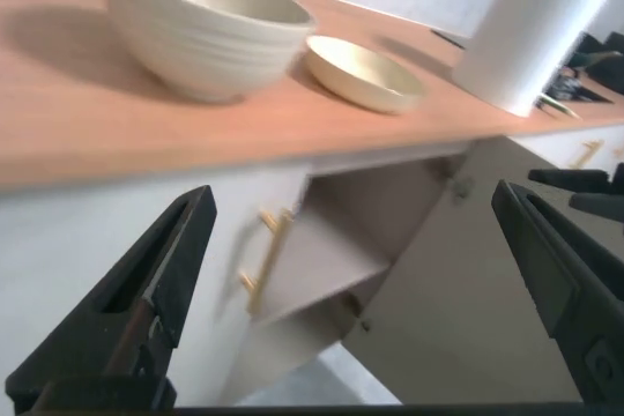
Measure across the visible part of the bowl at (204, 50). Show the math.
Actual size ≈ 10.7 cm
Endpoints: (130, 50), (299, 50)
Apparent size = 299 − 130 = 169 px
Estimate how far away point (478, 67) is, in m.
0.56
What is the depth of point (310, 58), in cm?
37.4
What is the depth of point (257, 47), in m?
0.22
